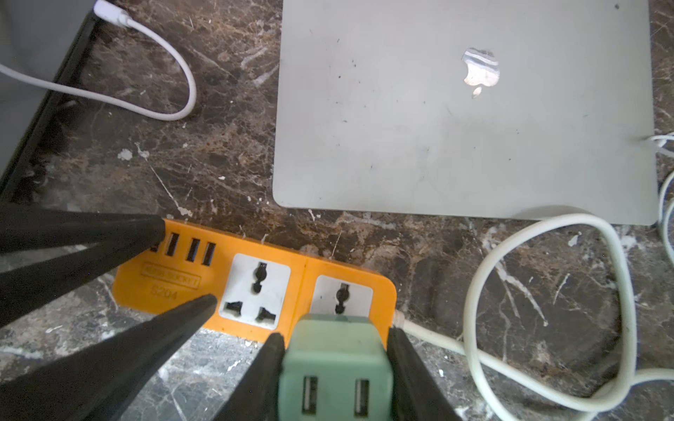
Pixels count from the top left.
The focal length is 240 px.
- Compare the depth of the orange power strip at (135, 280) and the surface at (268, 73). Which is farther?
- The surface at (268, 73).
- Where along the depth axis is the surface at (588, 141), counting from the camera? Roughly is fine. Write numbers in words.
- Nineteen centimetres.
- Straight-line distance, the surface at (268, 73) to the pale green charger block at (335, 350)? Roughly is fine. Write numbers in words.
- Eighteen centimetres.
- Which is the closer of the two, the surface at (322, 205) or the pale green charger block at (335, 350)?
- The pale green charger block at (335, 350).
